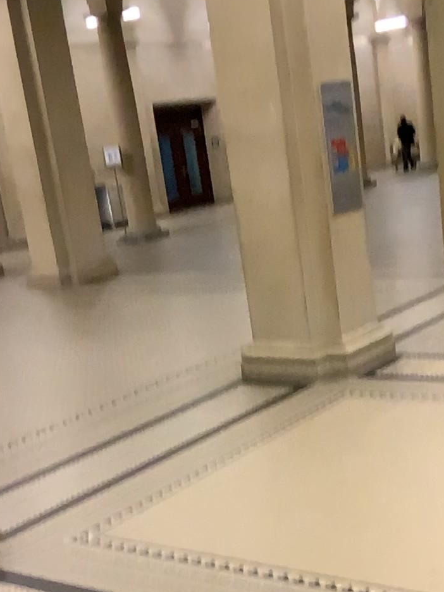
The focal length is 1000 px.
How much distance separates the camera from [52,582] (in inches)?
165

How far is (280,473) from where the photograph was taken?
15.8 feet

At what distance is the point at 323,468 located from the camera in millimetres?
4827

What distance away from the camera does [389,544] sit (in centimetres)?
407
